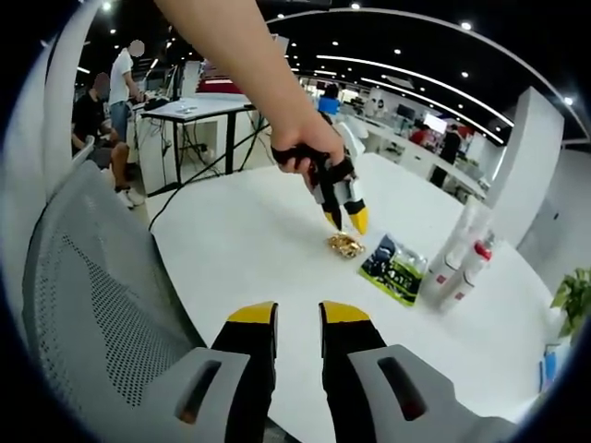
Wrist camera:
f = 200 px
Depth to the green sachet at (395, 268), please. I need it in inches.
approximately 12.9 inches
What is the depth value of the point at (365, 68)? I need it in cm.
approximately 429.7 centimetres
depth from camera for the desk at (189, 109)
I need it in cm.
approximately 39.0 centimetres
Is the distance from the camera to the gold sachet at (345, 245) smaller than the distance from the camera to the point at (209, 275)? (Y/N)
N
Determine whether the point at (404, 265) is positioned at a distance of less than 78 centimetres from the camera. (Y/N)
Y
